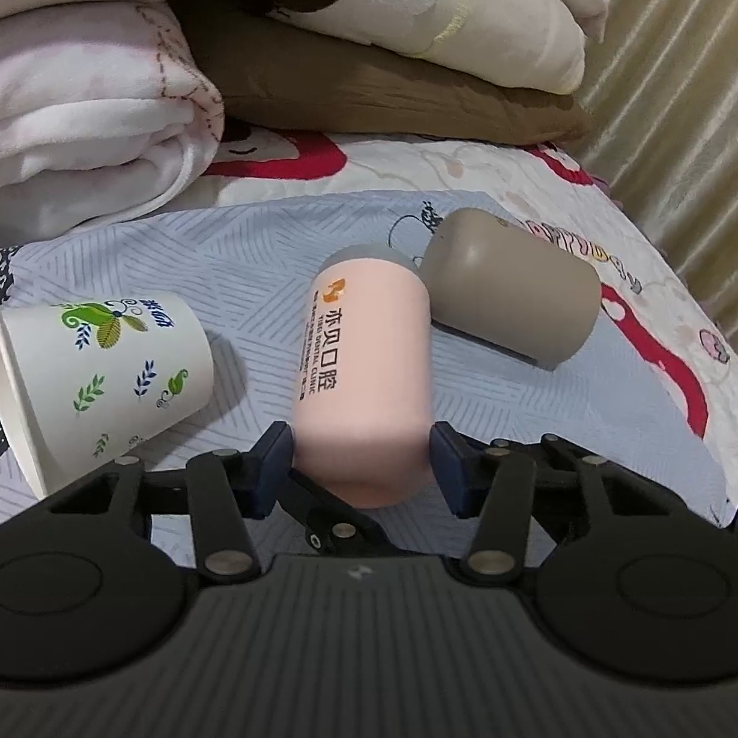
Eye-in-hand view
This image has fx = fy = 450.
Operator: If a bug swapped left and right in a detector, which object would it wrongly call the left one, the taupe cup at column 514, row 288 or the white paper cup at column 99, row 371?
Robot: the taupe cup
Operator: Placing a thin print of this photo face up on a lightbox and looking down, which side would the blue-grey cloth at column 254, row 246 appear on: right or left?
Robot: left
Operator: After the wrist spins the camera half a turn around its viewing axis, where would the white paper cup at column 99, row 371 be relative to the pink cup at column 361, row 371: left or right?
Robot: right
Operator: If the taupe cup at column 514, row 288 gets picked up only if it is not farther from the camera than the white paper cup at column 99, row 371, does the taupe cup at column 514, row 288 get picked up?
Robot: no
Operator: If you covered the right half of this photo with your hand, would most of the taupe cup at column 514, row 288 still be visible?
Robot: no
